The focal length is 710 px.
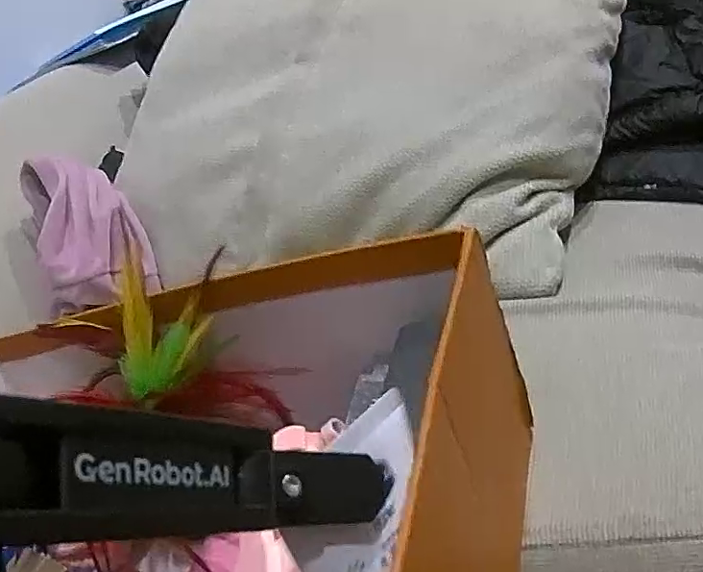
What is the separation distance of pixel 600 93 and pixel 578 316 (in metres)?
0.193

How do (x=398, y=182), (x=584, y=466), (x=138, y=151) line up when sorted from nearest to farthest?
(x=584, y=466) → (x=398, y=182) → (x=138, y=151)

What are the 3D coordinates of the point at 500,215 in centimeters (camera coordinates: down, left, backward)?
(-4.7, -9.5, -45.9)

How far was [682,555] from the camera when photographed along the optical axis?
0.266 m

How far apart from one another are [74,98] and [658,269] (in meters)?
0.672

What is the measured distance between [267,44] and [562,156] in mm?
274

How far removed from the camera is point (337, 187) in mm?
507

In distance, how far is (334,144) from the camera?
52.0 centimetres

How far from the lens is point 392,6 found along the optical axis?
22.07 inches

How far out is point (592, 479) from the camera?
1.017ft

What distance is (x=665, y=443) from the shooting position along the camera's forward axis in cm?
31.4

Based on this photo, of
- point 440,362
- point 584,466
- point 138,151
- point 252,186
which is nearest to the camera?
point 440,362

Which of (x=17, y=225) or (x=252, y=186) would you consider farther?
(x=17, y=225)

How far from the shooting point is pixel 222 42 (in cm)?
63.2

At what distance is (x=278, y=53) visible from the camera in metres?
0.590

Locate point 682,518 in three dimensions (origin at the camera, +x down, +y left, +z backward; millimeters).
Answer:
(97, -144, -277)

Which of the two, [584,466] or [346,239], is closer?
[584,466]

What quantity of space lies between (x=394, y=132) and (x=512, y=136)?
82mm

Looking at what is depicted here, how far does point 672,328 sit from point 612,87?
0.261m

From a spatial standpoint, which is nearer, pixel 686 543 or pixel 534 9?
pixel 686 543

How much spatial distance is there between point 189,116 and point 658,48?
1.331 feet

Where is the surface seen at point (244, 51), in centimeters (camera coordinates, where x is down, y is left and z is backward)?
(-20.9, 9.5, -61.1)

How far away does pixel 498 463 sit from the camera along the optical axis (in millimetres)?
264
